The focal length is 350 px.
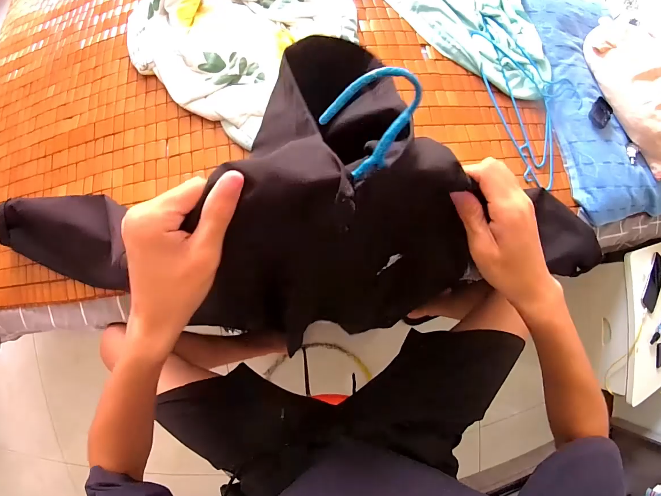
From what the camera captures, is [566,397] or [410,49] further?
[410,49]

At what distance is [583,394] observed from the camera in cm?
28.2

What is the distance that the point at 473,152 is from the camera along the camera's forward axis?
652mm

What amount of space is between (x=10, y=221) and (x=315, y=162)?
68.3 cm

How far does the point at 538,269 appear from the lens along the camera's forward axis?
10.85 inches

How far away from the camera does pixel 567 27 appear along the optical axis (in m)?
0.627

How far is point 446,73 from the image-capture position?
668 millimetres

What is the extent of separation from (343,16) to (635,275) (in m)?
0.962

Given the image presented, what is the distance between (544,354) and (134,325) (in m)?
0.386

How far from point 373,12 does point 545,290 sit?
709 millimetres

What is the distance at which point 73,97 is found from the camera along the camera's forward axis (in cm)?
60.1

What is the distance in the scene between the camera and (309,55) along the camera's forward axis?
0.347 m

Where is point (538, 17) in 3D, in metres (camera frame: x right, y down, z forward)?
(0.541, -0.586, 0.639)

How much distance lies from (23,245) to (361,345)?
1.137 meters

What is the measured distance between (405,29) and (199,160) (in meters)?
0.535

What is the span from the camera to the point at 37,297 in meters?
0.533

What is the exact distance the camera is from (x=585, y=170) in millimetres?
619

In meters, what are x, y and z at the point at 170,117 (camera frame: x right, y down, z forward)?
(-0.315, -0.258, 0.612)

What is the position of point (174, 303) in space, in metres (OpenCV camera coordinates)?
(-0.111, 0.040, 0.232)
